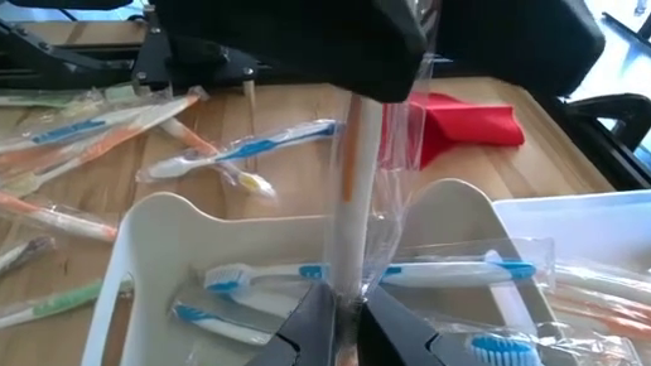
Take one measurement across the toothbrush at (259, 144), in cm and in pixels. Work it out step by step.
Real size ≈ 17.2 cm
Opposite edges: (149, 173), (336, 125)
Size in pixels = √((336 − 149)² + (173 − 125)²) = 193 px
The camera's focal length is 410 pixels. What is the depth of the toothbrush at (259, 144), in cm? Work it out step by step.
Depth = focal length × real size / size in pixels = 410 × 17.2 / 193 = 36.5 cm
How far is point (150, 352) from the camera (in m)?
0.230
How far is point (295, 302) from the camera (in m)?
0.229
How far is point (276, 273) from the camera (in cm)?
24.2
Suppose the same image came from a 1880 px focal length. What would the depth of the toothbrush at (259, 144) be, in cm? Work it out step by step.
Depth = focal length × real size / size in pixels = 1880 × 17.2 / 193 = 167.5 cm
